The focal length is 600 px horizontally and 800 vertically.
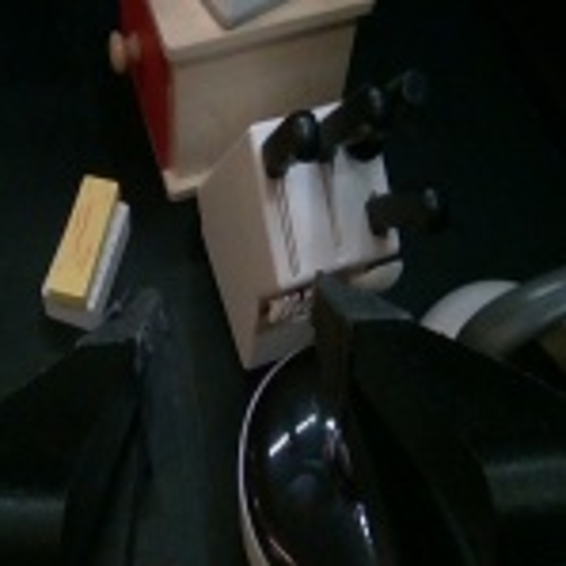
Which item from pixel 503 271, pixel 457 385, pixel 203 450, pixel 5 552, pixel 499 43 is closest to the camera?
pixel 5 552

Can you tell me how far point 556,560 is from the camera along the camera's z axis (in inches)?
3.02

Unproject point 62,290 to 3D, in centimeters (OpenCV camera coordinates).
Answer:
(-14.2, 0.4, 37.1)

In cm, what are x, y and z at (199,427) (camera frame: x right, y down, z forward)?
(-5.3, 6.8, 37.7)

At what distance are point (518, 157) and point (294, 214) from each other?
0.283m

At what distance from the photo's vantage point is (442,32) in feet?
2.034

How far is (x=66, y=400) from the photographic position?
9.0 cm

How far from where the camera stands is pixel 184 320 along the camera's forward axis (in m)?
0.412

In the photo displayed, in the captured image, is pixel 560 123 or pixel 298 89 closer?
pixel 298 89

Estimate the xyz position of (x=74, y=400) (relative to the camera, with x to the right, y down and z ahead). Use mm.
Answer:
(-32, 14, 90)

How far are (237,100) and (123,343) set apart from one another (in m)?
0.340

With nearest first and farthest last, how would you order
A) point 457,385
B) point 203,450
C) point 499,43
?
point 457,385 < point 203,450 < point 499,43

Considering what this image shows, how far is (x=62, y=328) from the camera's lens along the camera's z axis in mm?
396

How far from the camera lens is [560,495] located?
7.7 cm

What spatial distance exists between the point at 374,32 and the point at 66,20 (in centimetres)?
30.9

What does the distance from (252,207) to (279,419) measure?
0.308 ft

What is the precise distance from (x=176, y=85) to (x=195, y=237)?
90 mm

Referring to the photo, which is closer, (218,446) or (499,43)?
(218,446)

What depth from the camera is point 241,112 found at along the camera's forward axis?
1.442 ft

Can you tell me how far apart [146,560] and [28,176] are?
9.96 inches

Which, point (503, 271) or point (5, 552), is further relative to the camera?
point (503, 271)

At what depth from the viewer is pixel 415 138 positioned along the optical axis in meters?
0.533

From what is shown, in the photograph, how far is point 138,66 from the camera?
471 mm
